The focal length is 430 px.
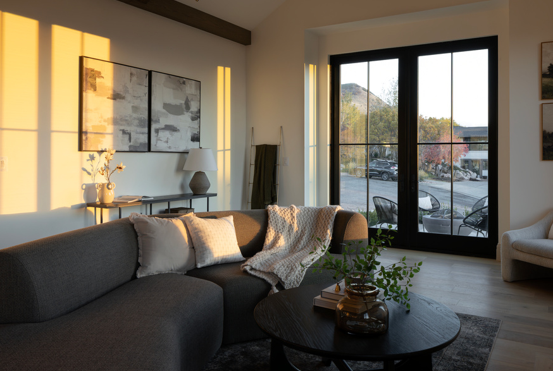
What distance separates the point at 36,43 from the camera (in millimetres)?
3780

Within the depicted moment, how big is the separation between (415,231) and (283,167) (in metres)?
1.94

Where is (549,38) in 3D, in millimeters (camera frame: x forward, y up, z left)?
(4221, 1487, -2754)

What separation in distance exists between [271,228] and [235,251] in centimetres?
42

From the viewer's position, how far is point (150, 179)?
4841 millimetres

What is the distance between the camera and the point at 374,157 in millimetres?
5693

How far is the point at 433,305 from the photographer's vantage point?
7.10 feet

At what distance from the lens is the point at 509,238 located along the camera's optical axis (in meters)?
3.94

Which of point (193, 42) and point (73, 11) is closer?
point (73, 11)

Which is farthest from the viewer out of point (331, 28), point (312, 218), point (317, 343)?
point (331, 28)

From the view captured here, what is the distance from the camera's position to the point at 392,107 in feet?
18.1

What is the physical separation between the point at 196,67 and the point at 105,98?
1403 mm

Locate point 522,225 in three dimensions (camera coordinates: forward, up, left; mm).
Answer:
(4426, -417, -2578)

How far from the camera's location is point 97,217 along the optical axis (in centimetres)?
432

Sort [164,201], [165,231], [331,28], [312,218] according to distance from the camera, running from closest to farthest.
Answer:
[165,231]
[312,218]
[164,201]
[331,28]

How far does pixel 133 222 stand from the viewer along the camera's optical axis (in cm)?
292

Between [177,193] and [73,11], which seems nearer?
[73,11]

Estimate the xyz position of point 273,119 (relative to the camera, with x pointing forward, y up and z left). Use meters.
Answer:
(6.01, 0.93, 0.05)

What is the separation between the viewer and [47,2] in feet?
12.6

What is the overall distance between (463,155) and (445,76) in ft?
3.25

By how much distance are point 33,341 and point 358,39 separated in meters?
5.07

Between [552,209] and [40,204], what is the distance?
4841 millimetres
